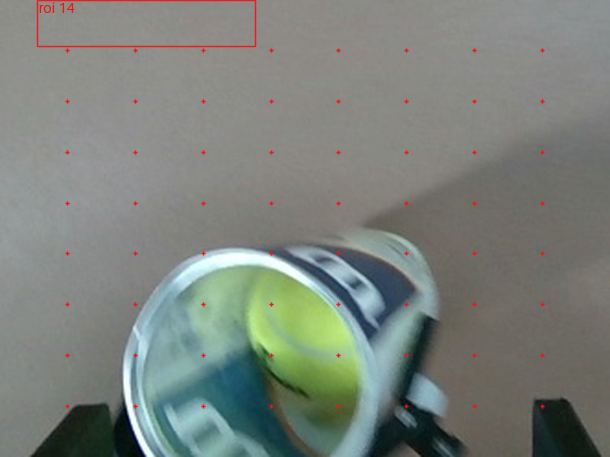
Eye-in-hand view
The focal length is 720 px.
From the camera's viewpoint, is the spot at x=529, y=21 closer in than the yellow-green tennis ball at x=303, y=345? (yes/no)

no

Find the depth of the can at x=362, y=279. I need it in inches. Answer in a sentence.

The camera is separated from the can at x=362, y=279 by 9.2 inches.

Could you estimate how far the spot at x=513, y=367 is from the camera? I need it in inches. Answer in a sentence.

In camera coordinates, the spot at x=513, y=367 has a depth of 16.0 inches.

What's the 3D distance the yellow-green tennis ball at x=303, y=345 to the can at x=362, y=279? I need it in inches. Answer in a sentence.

The actual distance between the yellow-green tennis ball at x=303, y=345 and the can at x=362, y=279 is close to 1.5 inches.

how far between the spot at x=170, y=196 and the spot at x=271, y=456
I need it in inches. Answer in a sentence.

Measured in 3D, the distance from the spot at x=170, y=196 to the spot at x=271, y=456 is 8.4 inches.

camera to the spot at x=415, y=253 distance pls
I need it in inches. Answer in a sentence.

In camera coordinates, the spot at x=415, y=253 has a depth of 15.6 inches.

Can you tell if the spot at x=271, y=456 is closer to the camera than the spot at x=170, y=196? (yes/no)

yes

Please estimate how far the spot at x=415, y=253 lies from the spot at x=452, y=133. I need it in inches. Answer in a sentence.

The distance separating the spot at x=415, y=253 and the spot at x=452, y=133 is roughly 2.7 inches.

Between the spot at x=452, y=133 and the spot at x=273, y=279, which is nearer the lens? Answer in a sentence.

Of the spot at x=273, y=279 and the spot at x=452, y=133, the one in front from the camera's view is the spot at x=273, y=279.

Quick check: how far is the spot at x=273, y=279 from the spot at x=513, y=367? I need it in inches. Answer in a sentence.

The straight-line distance between the spot at x=273, y=279 and the spot at x=513, y=367 is 8.3 inches.

